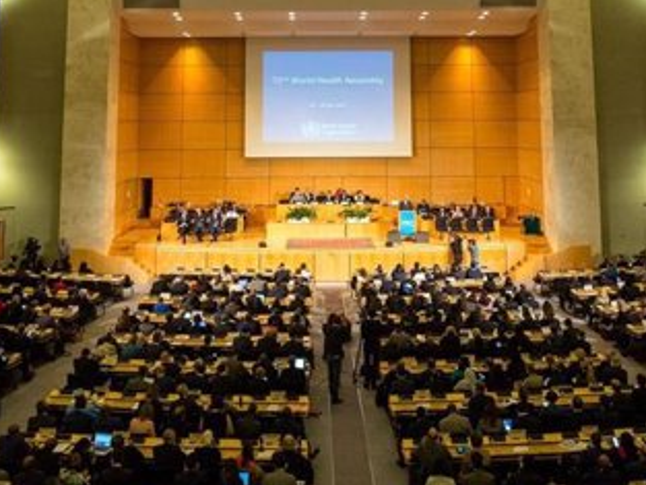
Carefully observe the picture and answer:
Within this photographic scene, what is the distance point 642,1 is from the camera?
20991 millimetres

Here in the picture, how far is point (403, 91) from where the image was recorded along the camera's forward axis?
84.6 feet

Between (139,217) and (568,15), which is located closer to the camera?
(568,15)

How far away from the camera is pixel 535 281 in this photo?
20319mm

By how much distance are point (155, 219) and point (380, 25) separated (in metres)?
11.3

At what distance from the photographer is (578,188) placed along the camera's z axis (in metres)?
21.2

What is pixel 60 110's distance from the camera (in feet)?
71.0

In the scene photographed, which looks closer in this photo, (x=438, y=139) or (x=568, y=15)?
(x=568, y=15)

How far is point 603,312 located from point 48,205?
16.3m

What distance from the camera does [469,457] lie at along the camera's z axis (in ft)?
26.4

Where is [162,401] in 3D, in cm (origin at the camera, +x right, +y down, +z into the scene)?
(-222, 219, 976)

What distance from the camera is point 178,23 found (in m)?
24.8

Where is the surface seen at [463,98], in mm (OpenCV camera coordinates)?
(5563, -5736, 26706)

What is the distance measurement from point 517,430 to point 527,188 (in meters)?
17.9

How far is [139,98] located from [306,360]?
18417mm

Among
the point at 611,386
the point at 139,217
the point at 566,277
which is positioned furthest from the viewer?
the point at 139,217

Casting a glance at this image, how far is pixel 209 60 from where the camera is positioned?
26744mm

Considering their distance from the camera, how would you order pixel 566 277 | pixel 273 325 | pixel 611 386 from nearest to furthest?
pixel 611 386
pixel 273 325
pixel 566 277

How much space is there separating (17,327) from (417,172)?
16.8 metres

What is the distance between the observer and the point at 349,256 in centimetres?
2091

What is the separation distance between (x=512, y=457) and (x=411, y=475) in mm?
1263

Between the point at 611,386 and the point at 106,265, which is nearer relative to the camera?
the point at 611,386

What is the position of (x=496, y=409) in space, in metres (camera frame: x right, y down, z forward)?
(2.31, 2.20, 9.22)
